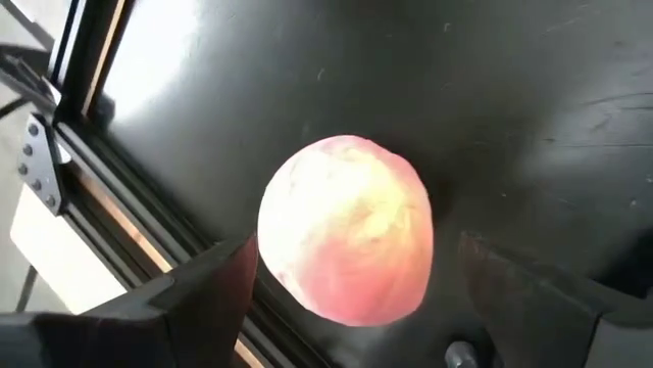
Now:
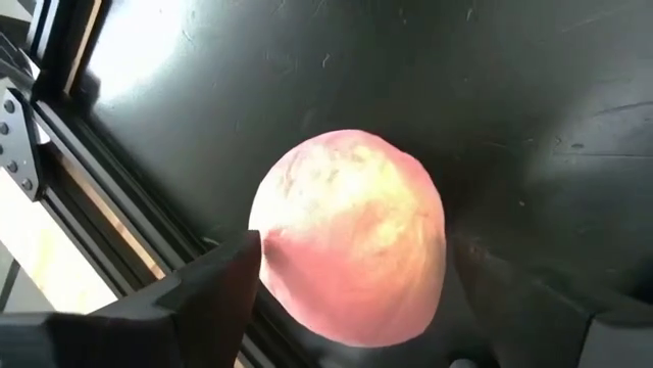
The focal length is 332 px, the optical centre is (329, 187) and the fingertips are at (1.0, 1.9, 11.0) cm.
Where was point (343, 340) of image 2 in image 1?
[344, 321]
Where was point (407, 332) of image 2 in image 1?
[401, 310]
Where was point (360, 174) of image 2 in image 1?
[353, 174]
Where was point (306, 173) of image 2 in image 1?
[305, 176]
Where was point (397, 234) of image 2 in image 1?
[387, 224]
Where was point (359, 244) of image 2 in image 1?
[354, 234]
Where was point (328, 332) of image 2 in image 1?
[331, 314]
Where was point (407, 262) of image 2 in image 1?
[397, 247]
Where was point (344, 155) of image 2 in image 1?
[339, 158]
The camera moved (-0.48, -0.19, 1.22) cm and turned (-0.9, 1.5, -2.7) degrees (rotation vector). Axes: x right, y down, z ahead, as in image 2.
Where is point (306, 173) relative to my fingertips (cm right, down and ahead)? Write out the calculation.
Match in image 1: (305, 176)
Lens distortion: small
Without the rotation = (305, 176) rotated by (0.9, -1.5, 2.7) degrees = (297, 169)
Parallax in x = 297 - 306 = -9 px, too small to triangulate
Depth by eye ~ 10.5 cm
Right of the camera = (x - centre x) * depth / focal length = (306 - 329) * 10.5 / 332 = -0.7 cm
Down from the camera = (y - centre y) * depth / focal length = (173 - 187) * 10.5 / 332 = -0.4 cm
From the fingertips = (right, down, depth) - fingertips = (-0.7, -0.4, 10.5) - (1.0, 1.9, 11.0) = (-1.7, -2.3, -0.5) cm
Would the fingertips close on that exact spot? no
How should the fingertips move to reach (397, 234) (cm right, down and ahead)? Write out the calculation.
Match in image 1: (387, 224)
Lens distortion: small
Without the rotation = (387, 224) rotated by (0.9, -1.5, 2.7) degrees = (376, 221)
Parallax in x = 376 - 397 = -21 px
Pixels from centre = 376 - 329 = 47 px
Depth = (focal length * move right - pixels from centre * move ahead) / parallax = (332 * (-0.48) - 47 * 1.22) / (-21) = (-159.36 - 57.34) / (-21) = -216.7 / (-21) = 10.3 cm
Right of the camera = (x - centre x) * depth / focal length = (397 - 329) * 10.3 / 332 = 2.1 cm
Down from the camera = (y - centre y) * depth / focal length = (234 - 187) * 10.3 / 332 = 1.5 cm
From the fingertips = (right, down, depth) - fingertips = (2.1, 1.5, 10.3) - (1.0, 1.9, 11.0) = (1.1, -0.4, -0.7) cm
Would the fingertips close on that exact spot? yes
